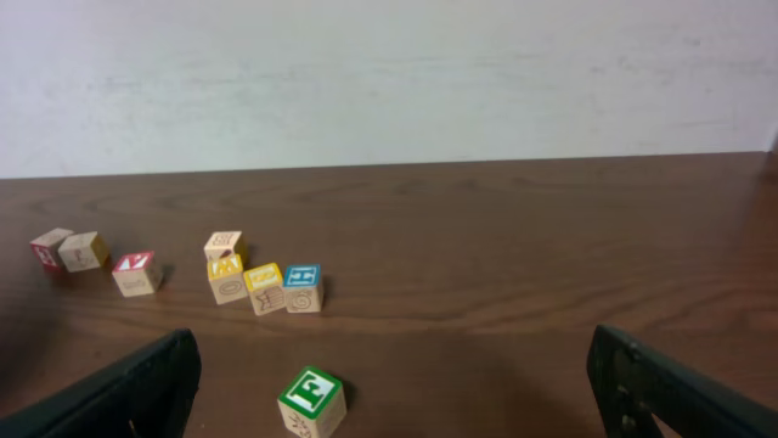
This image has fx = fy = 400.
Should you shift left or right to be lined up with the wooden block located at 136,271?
left
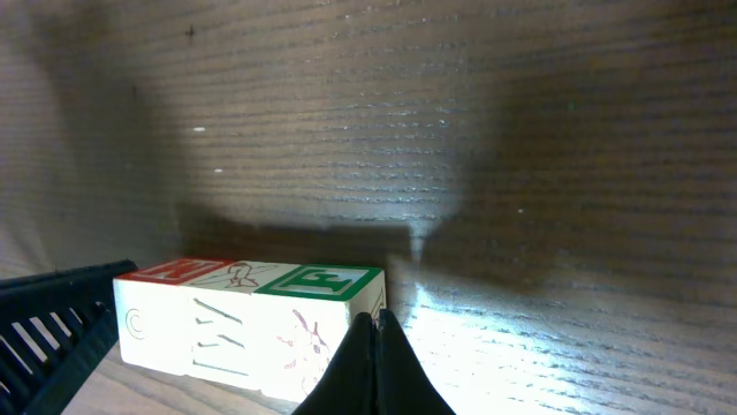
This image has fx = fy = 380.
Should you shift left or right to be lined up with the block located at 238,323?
left
